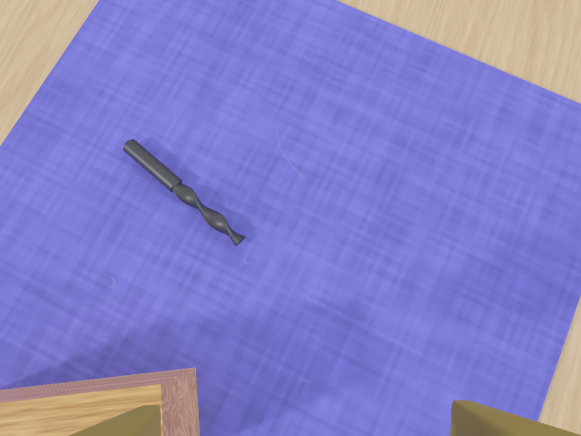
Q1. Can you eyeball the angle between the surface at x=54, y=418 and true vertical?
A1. 90°

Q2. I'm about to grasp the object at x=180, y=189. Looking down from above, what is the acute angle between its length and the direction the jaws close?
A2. 41°

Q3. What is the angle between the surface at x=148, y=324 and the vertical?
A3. 90°

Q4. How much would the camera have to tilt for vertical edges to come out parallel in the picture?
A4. 77°

